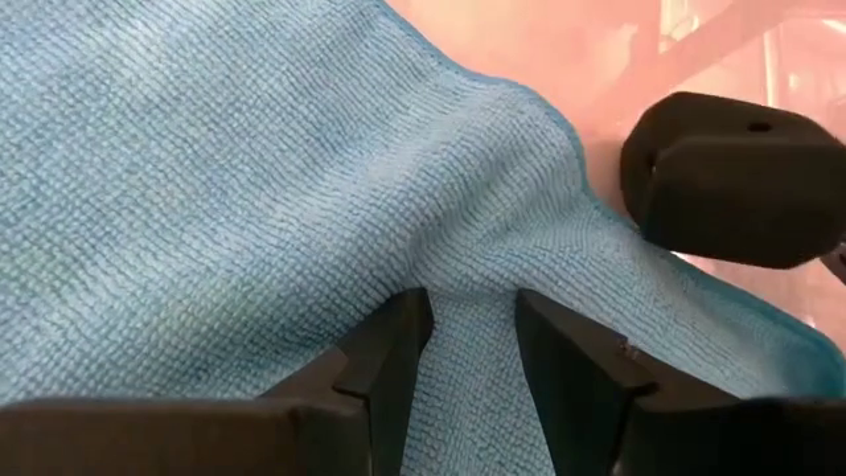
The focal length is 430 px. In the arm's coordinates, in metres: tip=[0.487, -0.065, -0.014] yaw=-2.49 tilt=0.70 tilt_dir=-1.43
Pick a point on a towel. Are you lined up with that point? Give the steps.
Towel: pixel (469, 266)
Spot straight below the gripper: (466, 316)
Error right in the picture ≈ -0.002 m
Error up in the picture ≈ 0.012 m
Picture right, in the arm's axes = (cos(yaw), sin(yaw)) = (cos(-2.49), sin(-2.49)) = (-0.795, -0.606)
Picture up, in the arm's axes = (-sin(yaw), cos(yaw)) = (0.606, -0.795)
Move = error right · picture right + error up · picture up = -0.002 · (-0.795, -0.606) + 0.012 · (0.606, -0.795) = (0.009, -0.008) m
New position = tip + move = (0.487, -0.065) + (0.009, -0.008) = (0.496, -0.073) m
Distance to move = √(0.009² + (-0.008)²) = 0.012 m
Lined up (within 0.02 m)? 0.012 < 0.02, so yes
